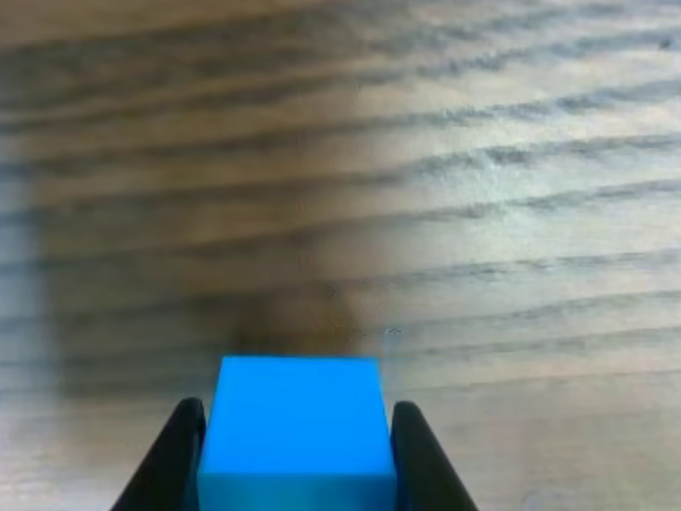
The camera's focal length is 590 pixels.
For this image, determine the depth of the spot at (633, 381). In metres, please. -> About 0.120 metres.
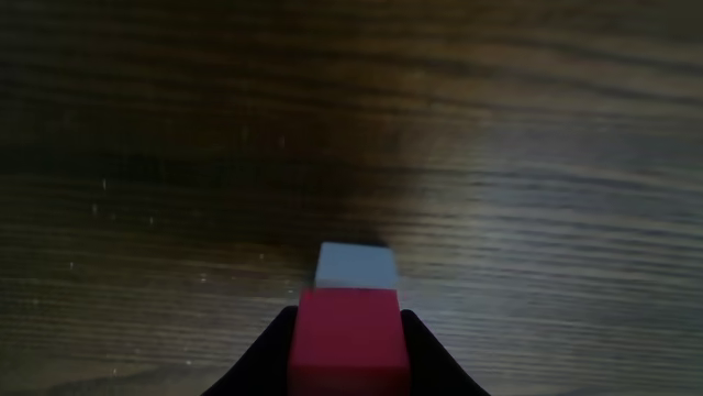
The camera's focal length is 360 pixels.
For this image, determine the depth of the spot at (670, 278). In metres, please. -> About 0.133 metres.
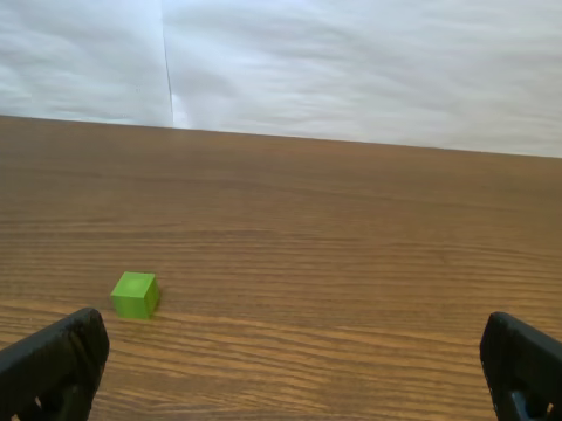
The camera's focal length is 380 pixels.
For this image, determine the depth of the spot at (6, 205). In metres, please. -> About 0.441 metres.
